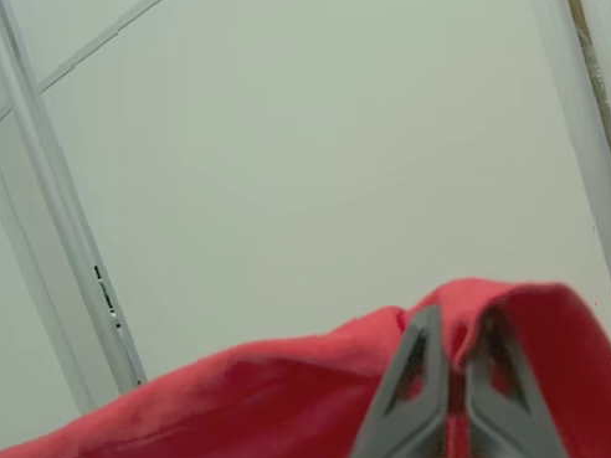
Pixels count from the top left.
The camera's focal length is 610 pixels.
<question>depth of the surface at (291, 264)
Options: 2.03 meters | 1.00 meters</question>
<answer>1.00 meters</answer>
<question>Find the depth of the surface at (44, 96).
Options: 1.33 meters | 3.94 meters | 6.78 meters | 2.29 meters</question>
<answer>1.33 meters</answer>
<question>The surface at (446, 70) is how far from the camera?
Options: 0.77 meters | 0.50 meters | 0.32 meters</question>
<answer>0.77 meters</answer>
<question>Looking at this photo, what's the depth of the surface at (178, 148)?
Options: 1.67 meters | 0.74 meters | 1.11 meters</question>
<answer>1.11 meters</answer>
